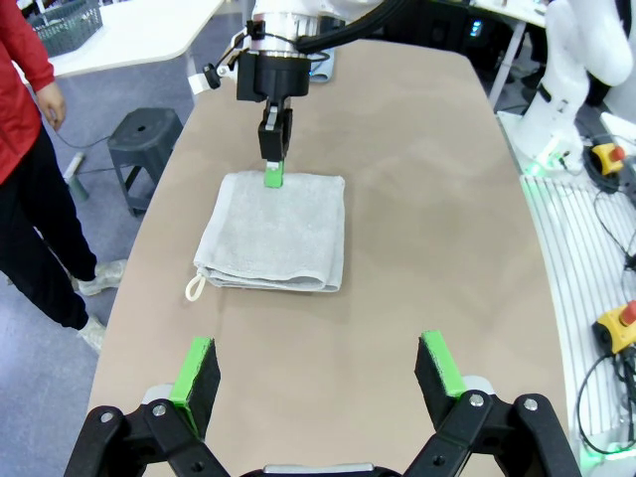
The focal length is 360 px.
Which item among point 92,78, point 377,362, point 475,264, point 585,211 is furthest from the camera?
point 92,78

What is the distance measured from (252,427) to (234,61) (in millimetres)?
435

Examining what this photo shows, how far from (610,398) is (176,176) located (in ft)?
2.883

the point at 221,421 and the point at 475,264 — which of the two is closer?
the point at 221,421

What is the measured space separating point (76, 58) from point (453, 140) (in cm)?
108.3

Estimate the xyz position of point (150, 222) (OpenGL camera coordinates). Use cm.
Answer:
(-24.5, 3.4, -49.2)

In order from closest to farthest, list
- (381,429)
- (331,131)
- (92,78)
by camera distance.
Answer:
1. (381,429)
2. (331,131)
3. (92,78)

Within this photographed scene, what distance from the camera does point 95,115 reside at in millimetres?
2028

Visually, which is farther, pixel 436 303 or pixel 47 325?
pixel 47 325

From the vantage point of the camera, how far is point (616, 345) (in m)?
0.478

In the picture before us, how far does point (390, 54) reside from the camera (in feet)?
2.491

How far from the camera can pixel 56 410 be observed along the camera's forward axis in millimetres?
1079

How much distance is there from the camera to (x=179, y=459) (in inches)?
2.74

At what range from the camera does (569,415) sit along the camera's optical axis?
1.528 feet

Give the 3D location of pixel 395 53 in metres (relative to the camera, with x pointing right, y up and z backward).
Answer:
(0.186, 0.458, -0.763)

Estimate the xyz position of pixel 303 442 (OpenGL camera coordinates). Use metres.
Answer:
(-0.014, -0.208, -0.342)

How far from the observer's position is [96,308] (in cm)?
133.3

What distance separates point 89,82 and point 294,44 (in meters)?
2.806

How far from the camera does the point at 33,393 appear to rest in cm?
110.1

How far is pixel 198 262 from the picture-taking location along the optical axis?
42.2 centimetres

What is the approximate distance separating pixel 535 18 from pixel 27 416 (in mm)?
2930

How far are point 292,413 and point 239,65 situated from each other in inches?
16.37

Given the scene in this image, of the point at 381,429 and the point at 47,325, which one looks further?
the point at 47,325
